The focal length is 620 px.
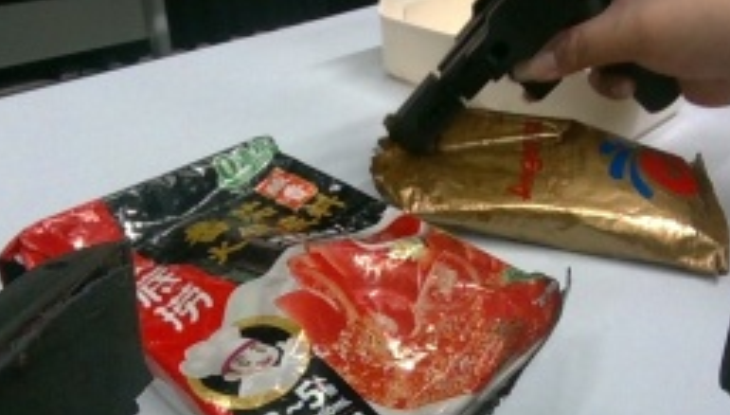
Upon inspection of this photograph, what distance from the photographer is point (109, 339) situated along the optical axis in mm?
78

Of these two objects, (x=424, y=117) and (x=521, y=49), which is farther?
(x=424, y=117)

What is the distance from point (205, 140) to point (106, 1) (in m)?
1.59

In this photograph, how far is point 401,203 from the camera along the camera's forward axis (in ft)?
1.07

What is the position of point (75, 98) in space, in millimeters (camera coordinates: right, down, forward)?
(-216, -81, 470)

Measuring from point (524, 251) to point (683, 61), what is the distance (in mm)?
114

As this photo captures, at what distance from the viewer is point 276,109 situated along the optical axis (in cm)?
46.2

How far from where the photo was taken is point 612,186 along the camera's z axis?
31.5cm

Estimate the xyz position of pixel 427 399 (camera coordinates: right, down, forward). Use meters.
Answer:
(0.020, 0.060, 0.190)

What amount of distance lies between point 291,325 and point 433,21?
36.6cm

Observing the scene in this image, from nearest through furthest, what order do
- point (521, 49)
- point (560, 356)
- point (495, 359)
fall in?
point (495, 359) → point (560, 356) → point (521, 49)

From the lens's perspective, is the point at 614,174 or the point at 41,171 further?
the point at 41,171

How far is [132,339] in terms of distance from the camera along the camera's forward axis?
0.09 meters

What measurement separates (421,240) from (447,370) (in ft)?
0.23

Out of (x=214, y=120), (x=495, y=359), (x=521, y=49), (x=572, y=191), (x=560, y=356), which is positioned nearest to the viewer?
(x=495, y=359)

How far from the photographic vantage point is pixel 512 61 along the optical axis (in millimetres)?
289

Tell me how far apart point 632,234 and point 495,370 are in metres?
0.14

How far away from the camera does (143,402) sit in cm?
22.4

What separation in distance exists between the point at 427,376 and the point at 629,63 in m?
0.20

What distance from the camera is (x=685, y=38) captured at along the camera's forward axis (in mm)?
274

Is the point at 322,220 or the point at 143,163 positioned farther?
the point at 143,163

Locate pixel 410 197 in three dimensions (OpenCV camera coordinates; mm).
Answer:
(24, -5, 326)

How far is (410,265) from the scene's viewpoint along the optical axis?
23.7 cm
